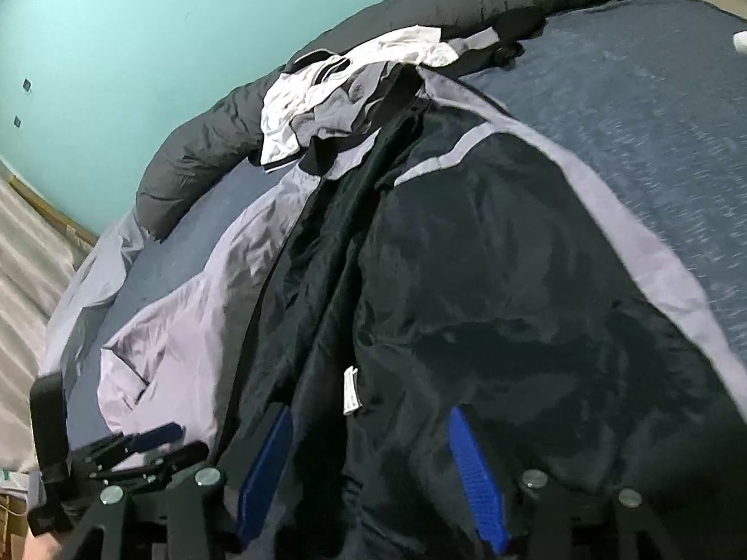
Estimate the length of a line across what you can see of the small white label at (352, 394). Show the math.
True span ≈ 3.0 cm
Opposite edges: (352, 366), (352, 412)
Span in the image = 412 − 366 = 46 px
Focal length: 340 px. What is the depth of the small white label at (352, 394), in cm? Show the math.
Distance from the camera = focal length × true span ÷ span in the image = 340 × 3.0 ÷ 46 = 22.2 cm
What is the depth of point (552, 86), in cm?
31.4
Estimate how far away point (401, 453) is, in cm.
14.9
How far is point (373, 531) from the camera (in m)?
0.14
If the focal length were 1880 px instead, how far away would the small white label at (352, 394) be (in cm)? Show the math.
Distance from the camera = focal length × true span ÷ span in the image = 1880 × 3.0 ÷ 46 = 122.6 cm
